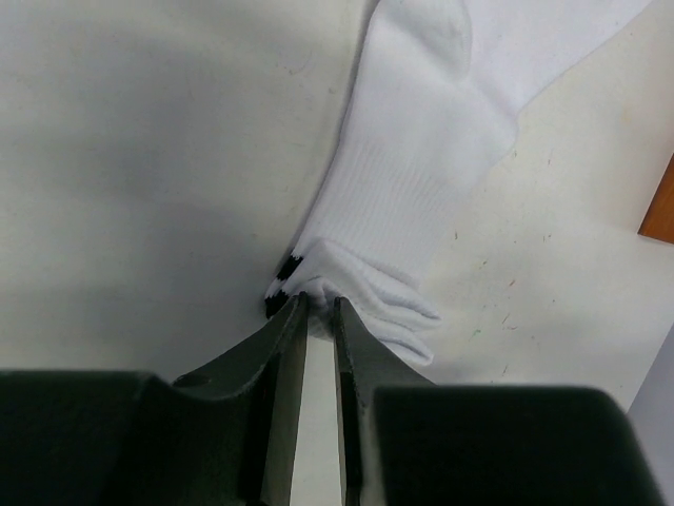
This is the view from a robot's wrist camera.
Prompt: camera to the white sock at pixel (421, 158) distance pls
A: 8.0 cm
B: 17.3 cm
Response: B: 17.3 cm

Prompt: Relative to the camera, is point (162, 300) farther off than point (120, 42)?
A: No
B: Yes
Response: B: Yes

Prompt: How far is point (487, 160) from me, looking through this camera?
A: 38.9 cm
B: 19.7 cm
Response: B: 19.7 cm

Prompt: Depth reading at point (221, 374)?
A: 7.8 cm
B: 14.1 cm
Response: A: 7.8 cm

